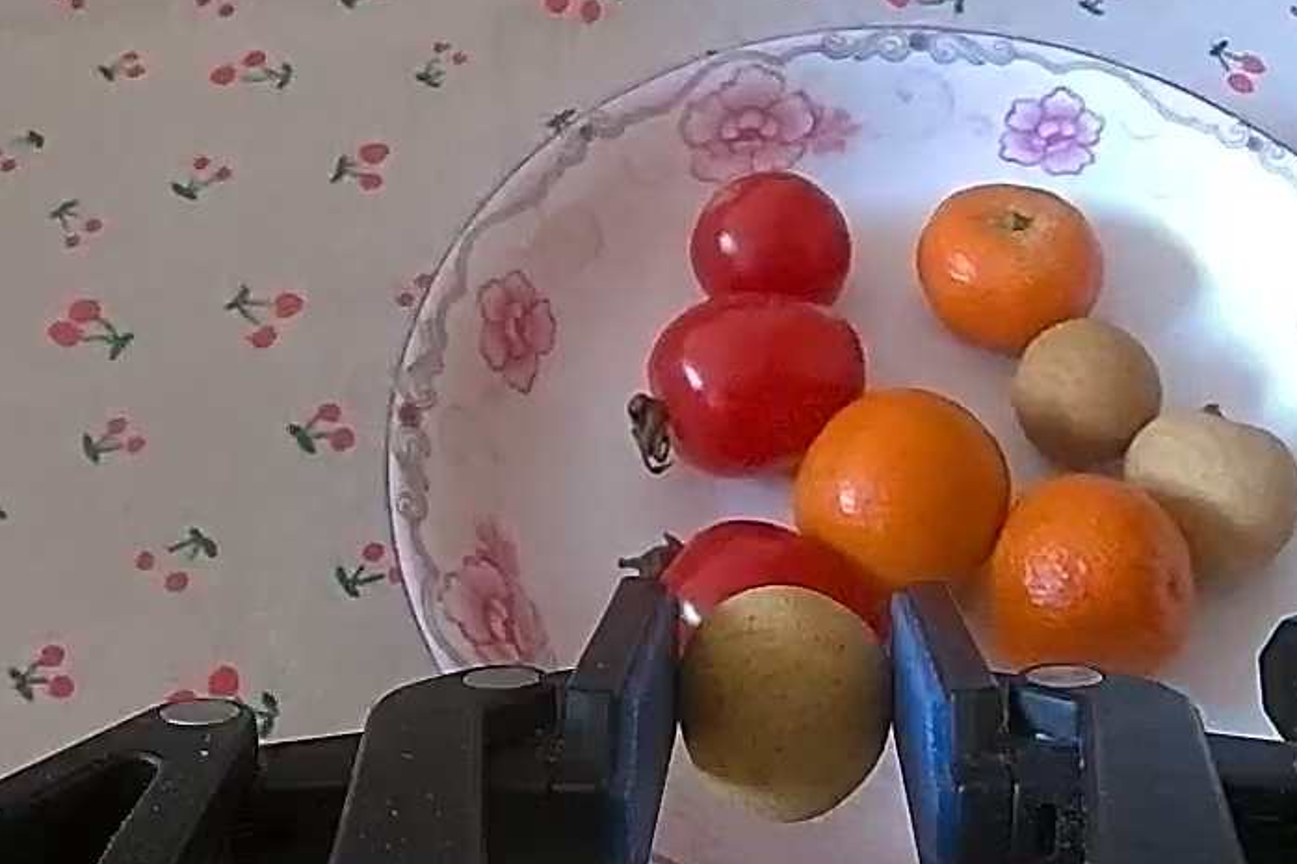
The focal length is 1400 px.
Operator: Which vertical direction in the frame gets the tan round fruit at pixel (786,695) over to the white floral plate at pixel (1271,301)?
Robot: up
Operator: Horizontally in the photo, is the path from the white floral plate at pixel (1271,301) to the tan round fruit at pixel (786,695) to the right or to the left?
Robot: left
Operator: Is the tan round fruit at pixel (786,695) too wide to grasp if the fingers open to 0.012 m?
Robot: yes
Operator: Is the tan round fruit at pixel (786,695) a place that the white floral plate at pixel (1271,301) reaches by moving closer to the camera or farther from the camera?
Robot: closer
